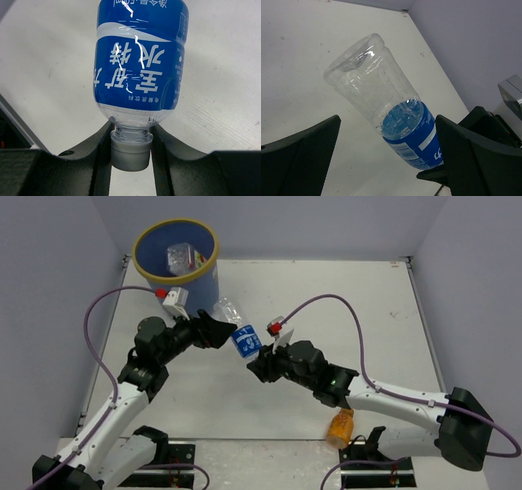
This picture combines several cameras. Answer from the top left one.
Input: Is it the point at (207, 48) or the label at (138, 69) that's closer to the camera? Use a full sentence.
Output: Of the point at (207, 48) and the label at (138, 69), the lower depth value goes to the label at (138, 69).
Input: What is the distance between the camera and the point at (92, 95) in cm? Use a full sentence.
Output: The point at (92, 95) sits 31.7 centimeters from the camera.
Input: Please determine how far apart the point at (218, 161) and the label at (138, 69) are. In cm, please. Reply in plain English.
Output: Straight-line distance, the point at (218, 161) to the label at (138, 69): 6.1 centimeters.
Input: Depth reading at the point at (218, 161) in cm? Use a full sentence.
Output: The point at (218, 161) has a depth from the camera of 3.4 centimeters.
